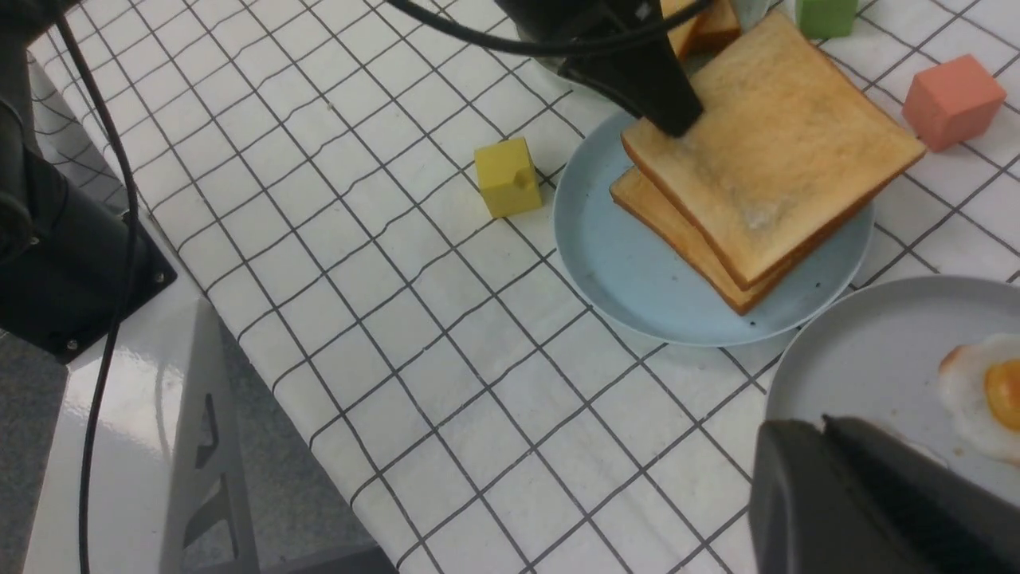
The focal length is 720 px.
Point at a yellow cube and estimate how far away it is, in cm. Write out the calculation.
Position in the image: (508, 182)
Endpoints: (498, 143), (515, 213)
Size in the image = √((515 - 498)² + (213 - 143)²) = 72 px
True size ≈ 4.6 cm
Depth = focal length · true size / size in the image = 720 · 4.6 / 72 = 46.0 cm
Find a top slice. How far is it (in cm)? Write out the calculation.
Position in the image: (791, 152)
Endpoints: (687, 216), (848, 81)
Size in the image = √((848 - 687)² + (216 - 81)²) = 210 px
True size ≈ 10.9 cm
Depth = focal length · true size / size in the image = 720 · 10.9 / 210 = 37.4 cm
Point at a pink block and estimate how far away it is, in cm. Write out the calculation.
Position in the image: (954, 96)
Endpoints: (926, 70), (979, 135)
Size in the image = √((979 - 926)² + (135 - 70)²) = 84 px
True size ≈ 5.1 cm
Depth = focal length · true size / size in the image = 720 · 5.1 / 84 = 43.7 cm
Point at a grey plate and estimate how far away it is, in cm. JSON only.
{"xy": [858, 367], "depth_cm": 39.2}
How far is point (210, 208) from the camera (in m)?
0.545
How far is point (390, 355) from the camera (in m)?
0.458
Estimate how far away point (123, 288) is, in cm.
49.9
